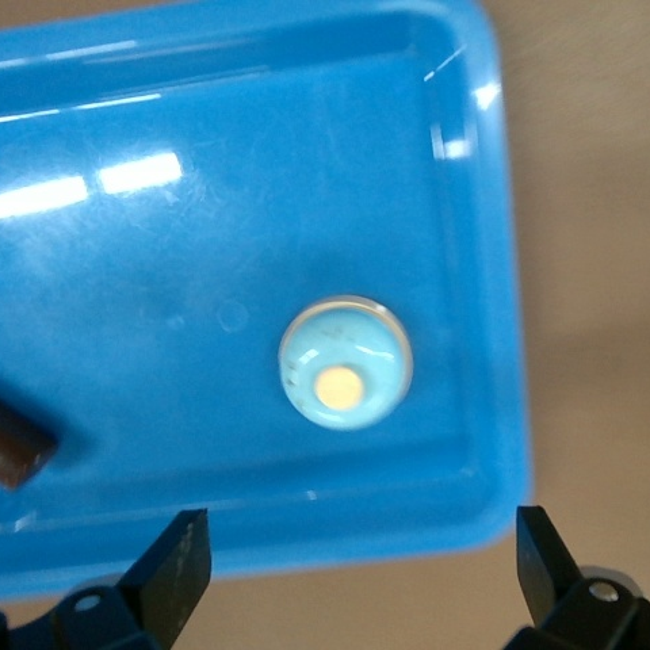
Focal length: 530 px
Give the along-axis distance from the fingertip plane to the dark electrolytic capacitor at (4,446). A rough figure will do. approximately 10 cm
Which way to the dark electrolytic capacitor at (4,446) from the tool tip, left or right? left
